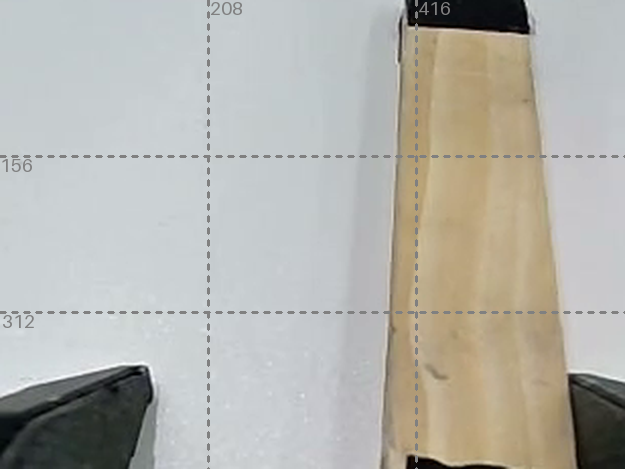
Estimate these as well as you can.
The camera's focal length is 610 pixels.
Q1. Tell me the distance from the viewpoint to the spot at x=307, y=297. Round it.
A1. 11cm

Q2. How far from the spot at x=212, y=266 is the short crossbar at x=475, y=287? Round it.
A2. 5cm

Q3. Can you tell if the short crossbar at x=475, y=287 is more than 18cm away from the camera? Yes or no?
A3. No

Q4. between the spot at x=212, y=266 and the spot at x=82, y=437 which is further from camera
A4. The spot at x=212, y=266

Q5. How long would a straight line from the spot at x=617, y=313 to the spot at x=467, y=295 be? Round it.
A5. 3cm

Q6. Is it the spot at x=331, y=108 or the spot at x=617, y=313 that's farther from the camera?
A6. The spot at x=331, y=108

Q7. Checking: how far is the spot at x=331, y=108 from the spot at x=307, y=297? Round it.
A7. 5cm

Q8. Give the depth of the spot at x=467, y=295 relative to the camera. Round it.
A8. 10cm

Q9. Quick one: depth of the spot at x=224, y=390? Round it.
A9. 10cm

